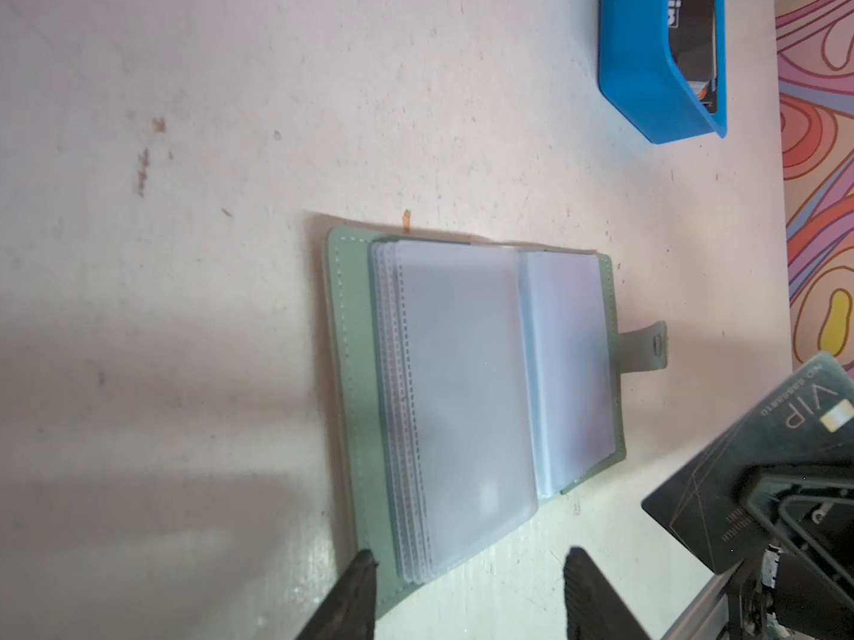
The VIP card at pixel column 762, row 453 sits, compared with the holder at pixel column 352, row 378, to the right in the photo.
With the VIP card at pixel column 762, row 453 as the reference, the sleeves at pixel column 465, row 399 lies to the left in the picture.
